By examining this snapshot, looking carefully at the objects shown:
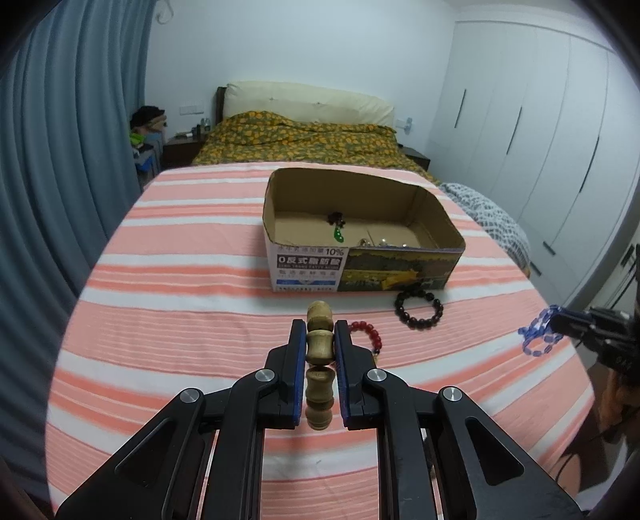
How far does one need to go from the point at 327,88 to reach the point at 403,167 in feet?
3.48

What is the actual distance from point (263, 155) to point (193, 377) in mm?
1663

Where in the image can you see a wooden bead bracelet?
(319,344)

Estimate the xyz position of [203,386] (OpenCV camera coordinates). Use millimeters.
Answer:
(-116, 123, 210)

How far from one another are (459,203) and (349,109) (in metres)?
1.62

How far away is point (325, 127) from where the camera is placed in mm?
2000

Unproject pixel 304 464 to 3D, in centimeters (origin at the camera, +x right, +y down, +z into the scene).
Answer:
(-1.2, 18.0, 16.9)

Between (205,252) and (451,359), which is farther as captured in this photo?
(205,252)

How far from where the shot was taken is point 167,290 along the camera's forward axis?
0.949 ft

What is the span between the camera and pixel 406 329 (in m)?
0.30

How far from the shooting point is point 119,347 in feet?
0.70

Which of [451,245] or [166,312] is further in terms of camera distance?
[451,245]

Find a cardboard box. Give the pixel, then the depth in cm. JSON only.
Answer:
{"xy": [400, 264], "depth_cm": 31.3}

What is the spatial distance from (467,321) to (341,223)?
279 mm

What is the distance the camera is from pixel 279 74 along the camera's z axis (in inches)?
70.03

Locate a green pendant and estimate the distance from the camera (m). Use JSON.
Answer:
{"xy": [339, 234], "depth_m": 0.429}

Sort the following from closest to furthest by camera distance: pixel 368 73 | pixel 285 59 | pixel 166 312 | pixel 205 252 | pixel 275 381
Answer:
1. pixel 275 381
2. pixel 166 312
3. pixel 205 252
4. pixel 285 59
5. pixel 368 73

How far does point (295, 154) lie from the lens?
5.414 ft

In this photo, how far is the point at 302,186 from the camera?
42.6 cm

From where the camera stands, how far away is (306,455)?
0.18 meters
